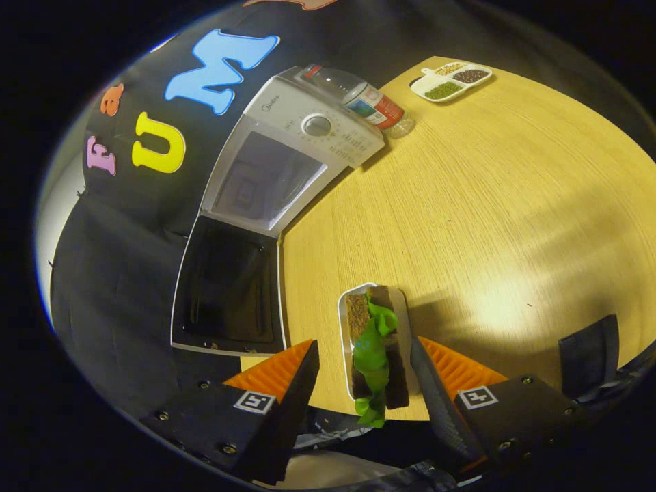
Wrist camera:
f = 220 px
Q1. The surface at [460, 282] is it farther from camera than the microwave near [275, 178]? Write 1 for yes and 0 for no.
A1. 0

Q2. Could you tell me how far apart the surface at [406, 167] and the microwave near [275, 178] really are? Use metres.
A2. Looks like 0.27m.

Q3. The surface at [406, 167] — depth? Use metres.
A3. Somewhere near 0.30m.

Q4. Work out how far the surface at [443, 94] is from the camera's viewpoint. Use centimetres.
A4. It's roughly 26cm from the lens.

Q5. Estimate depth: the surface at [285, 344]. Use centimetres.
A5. Estimated at 41cm.

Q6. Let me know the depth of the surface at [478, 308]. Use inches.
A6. It's 7in away.

